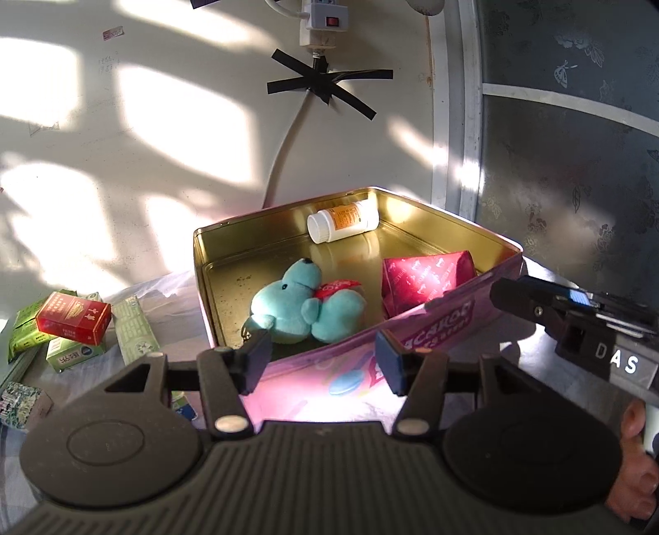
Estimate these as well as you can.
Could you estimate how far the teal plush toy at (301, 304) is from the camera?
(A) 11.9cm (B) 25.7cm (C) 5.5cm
B
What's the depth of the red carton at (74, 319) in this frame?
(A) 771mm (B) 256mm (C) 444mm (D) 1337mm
B
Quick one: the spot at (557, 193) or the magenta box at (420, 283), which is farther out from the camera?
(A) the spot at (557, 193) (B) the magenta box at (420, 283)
A
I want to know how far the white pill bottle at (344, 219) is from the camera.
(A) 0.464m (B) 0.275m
A
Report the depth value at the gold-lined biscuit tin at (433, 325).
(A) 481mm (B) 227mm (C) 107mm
B
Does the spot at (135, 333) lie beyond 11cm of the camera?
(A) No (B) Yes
B
